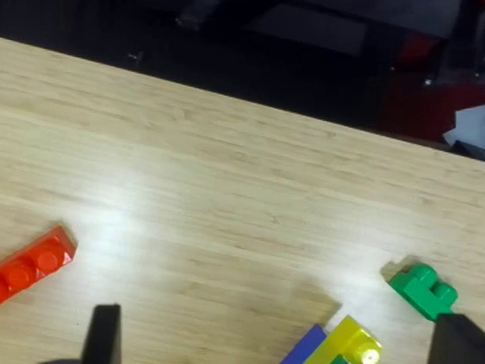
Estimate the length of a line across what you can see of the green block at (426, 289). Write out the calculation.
True size ≈ 4.4 cm
Endpoints: (411, 306), (438, 276)
Size in pixels = √((438 - 411)² + (306 - 276)²) = 40 px
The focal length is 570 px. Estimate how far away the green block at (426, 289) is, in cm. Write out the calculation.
Depth = focal length × true size / size in pixels = 570 × 4.4 / 40 = 62.7 cm
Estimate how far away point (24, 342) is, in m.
0.625
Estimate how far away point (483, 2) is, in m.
0.523
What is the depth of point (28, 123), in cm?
56.5
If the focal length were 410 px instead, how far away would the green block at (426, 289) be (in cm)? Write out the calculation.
Depth = focal length × true size / size in pixels = 410 × 4.4 / 40 = 45.1 cm
